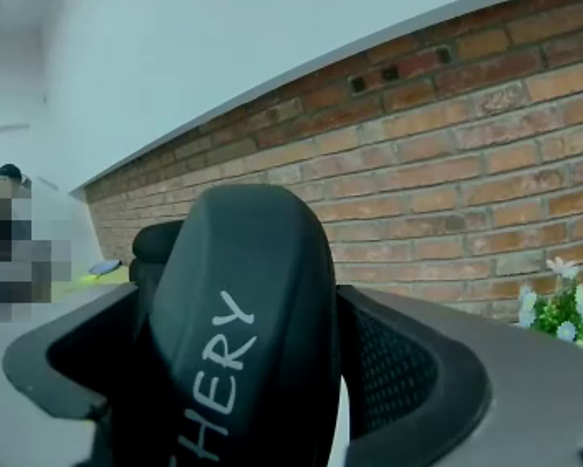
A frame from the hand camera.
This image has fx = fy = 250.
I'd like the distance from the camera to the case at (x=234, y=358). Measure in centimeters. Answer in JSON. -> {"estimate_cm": 7.8}
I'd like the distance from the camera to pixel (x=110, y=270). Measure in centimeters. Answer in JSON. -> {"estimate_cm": 148.4}
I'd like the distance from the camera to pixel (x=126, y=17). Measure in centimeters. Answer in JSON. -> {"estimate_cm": 56.6}
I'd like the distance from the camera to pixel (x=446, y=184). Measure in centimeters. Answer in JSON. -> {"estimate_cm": 52.6}
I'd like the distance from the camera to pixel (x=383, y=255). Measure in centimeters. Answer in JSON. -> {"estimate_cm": 66.1}
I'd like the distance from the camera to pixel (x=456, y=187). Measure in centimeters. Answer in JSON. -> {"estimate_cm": 51.8}
